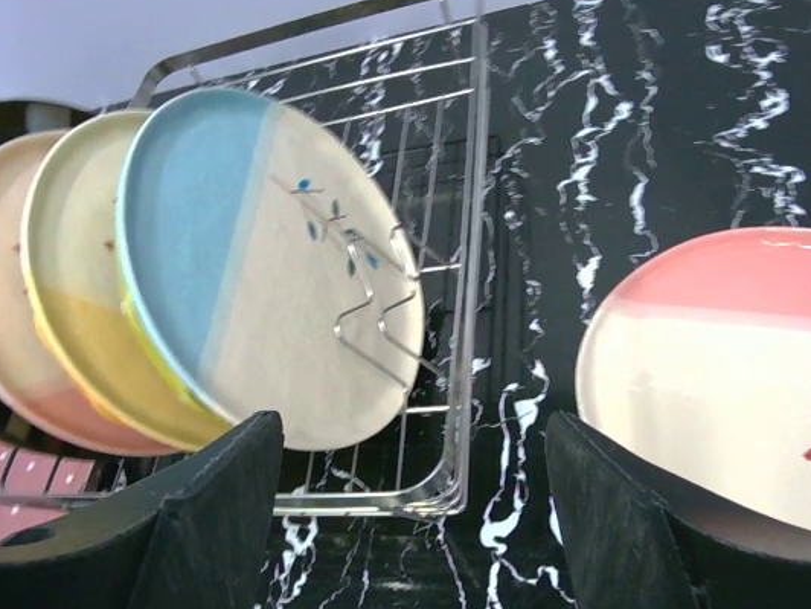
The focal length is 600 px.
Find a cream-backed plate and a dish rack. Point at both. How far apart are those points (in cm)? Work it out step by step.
Cream-backed plate: at (241, 278), depth ≈ 30.5 cm
Dish rack: at (407, 472), depth ≈ 37.4 cm
Offset across the image ≈ 14.1 cm
Depth offset = 37.4 − 30.5 = 6.9 cm
Total distance = √(offset across the image² + depth offset²) = √(14.1² + 6.9²) = 15.7 cm
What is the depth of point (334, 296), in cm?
35.3
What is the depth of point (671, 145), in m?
0.443
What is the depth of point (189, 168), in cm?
29.8
